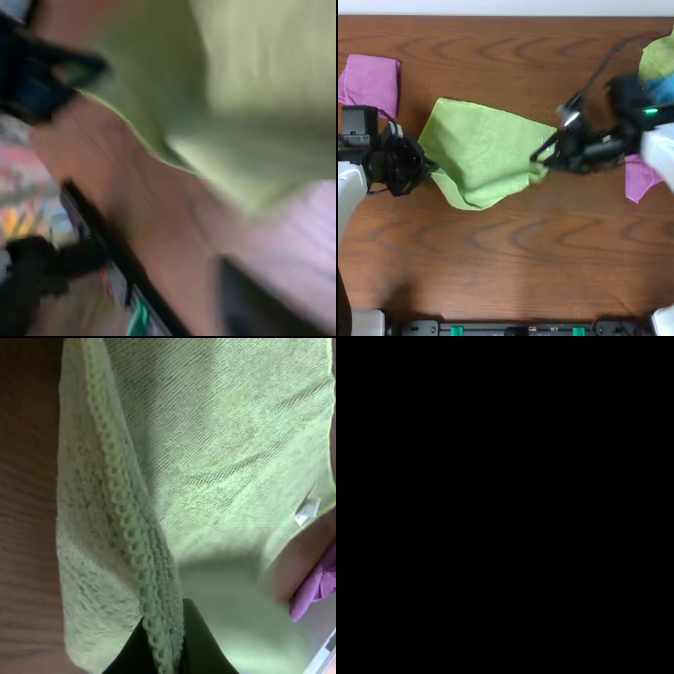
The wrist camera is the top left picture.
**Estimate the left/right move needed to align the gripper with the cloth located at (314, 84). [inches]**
5.0 in right

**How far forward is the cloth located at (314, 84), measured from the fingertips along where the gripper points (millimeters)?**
approximately 135 mm

